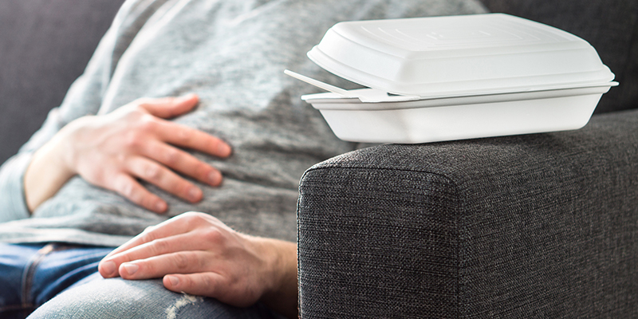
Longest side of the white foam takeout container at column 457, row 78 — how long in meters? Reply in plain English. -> Looks like 0.245 m.
